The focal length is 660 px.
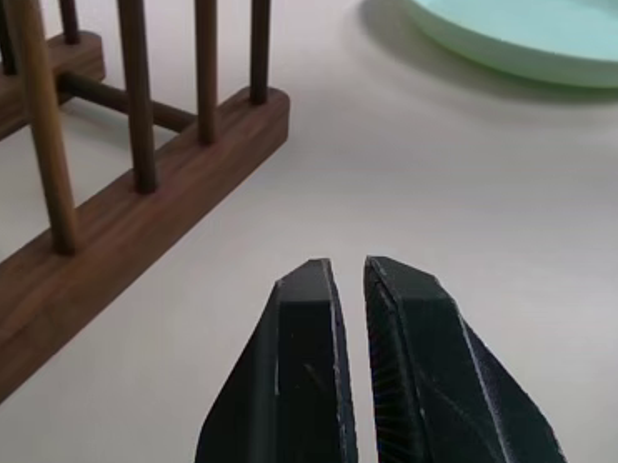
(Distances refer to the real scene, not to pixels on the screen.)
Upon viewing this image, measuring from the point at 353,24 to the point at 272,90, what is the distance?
126mm

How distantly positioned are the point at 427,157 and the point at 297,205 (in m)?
0.067

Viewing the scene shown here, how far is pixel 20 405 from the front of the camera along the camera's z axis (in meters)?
0.164

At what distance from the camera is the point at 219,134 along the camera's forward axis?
24.3 centimetres

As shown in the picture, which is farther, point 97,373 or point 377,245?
point 377,245

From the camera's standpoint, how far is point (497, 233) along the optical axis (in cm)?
23.7

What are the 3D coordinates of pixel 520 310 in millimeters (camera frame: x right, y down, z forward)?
(68, 25, 208)

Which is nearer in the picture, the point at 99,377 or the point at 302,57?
the point at 99,377

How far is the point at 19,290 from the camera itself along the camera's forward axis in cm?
17.6

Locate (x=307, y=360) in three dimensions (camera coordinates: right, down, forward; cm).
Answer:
(0.0, 1.5, 7.2)

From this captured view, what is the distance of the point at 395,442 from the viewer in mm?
71

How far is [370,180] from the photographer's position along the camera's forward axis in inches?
10.08

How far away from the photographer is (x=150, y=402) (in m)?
0.168

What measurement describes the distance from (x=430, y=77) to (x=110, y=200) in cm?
19.0

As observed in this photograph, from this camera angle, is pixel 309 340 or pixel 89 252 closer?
pixel 309 340

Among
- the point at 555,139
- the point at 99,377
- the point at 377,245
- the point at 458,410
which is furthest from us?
the point at 555,139

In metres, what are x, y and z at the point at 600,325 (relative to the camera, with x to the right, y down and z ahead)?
(0.093, 0.030, 0.206)

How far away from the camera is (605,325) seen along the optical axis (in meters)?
0.206

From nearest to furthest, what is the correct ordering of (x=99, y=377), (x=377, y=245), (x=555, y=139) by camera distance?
(x=99, y=377) → (x=377, y=245) → (x=555, y=139)

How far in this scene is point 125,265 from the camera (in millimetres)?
199

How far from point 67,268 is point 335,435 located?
5.60 inches

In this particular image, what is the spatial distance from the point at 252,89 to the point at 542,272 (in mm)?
131

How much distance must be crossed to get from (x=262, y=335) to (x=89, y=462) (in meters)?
0.099
